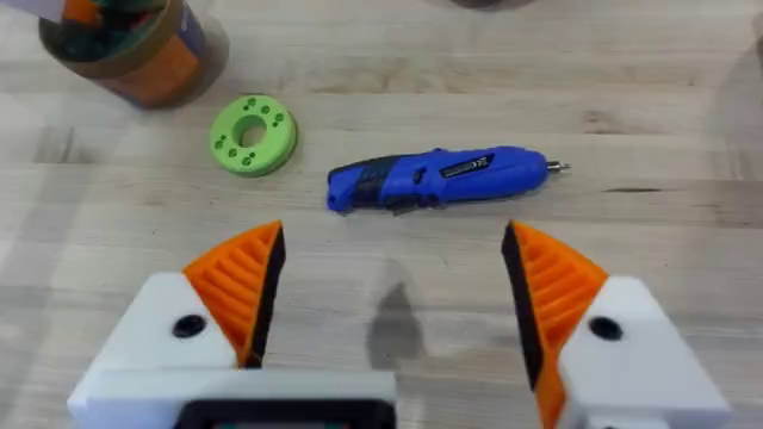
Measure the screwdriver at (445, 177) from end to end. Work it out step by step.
Actual size ≈ 22.5 cm
Edges: (326, 193), (558, 162)
Size in the image = √((558 - 326)² + (193 - 162)²) = 234 px
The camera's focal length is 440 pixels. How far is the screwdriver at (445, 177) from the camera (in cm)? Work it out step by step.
Distance from the camera = focal length × actual size / size in the image = 440 × 22.5 / 234 = 42.3 cm
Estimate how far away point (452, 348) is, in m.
0.388
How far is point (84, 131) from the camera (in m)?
0.503
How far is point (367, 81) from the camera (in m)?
0.480
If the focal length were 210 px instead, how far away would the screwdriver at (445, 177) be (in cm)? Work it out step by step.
Distance from the camera = focal length × actual size / size in the image = 210 × 22.5 / 234 = 20.2 cm
